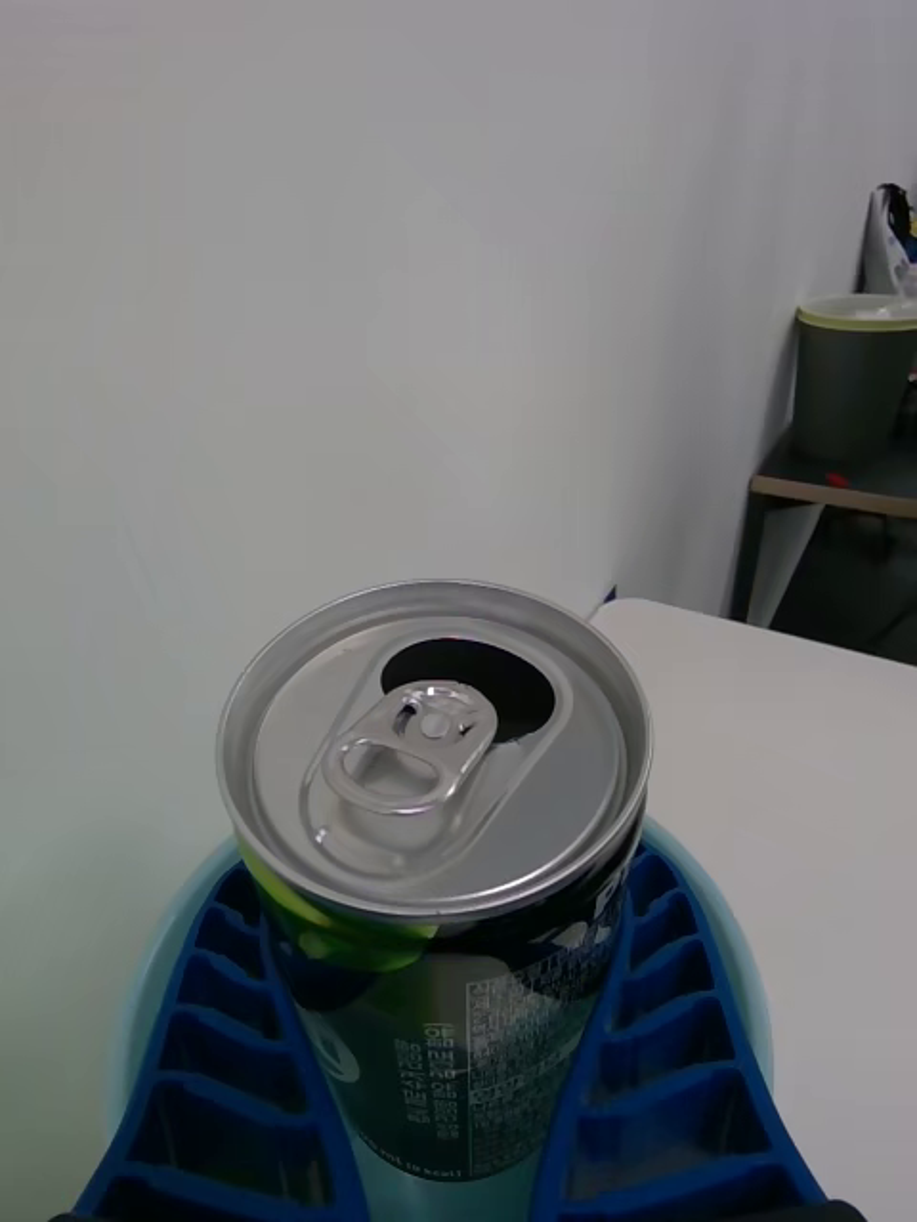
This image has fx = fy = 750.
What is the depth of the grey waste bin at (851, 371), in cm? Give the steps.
Real size ≈ 28.4 cm
Edge pixels: (851, 463), (858, 295)
Size in pixels = √((858 − 851)² + (463 − 295)²) = 168 px
Distance from the camera = focal length × real size / size in pixels = 750 × 28.4 / 168 = 126.8 cm
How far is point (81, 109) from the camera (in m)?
0.224
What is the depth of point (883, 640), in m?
1.886
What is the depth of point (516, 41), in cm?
39.6
